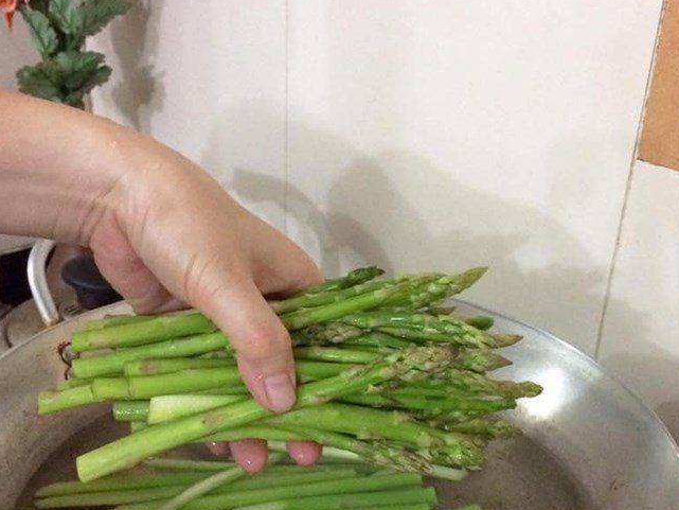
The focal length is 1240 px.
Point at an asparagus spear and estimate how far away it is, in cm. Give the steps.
Pixel: (248, 411)
Endpoints: (76, 465), (448, 351)
Size in pixels = √((448 − 76)² + (465 − 351)²) = 389 px
Physical size ≈ 15.2 cm
Distance = focal length × physical size ÷ size in pixels = 1240 × 15.2 ÷ 389 = 48.5 cm
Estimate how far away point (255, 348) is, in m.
0.461
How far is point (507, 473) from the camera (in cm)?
55.1
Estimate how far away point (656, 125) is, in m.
0.511
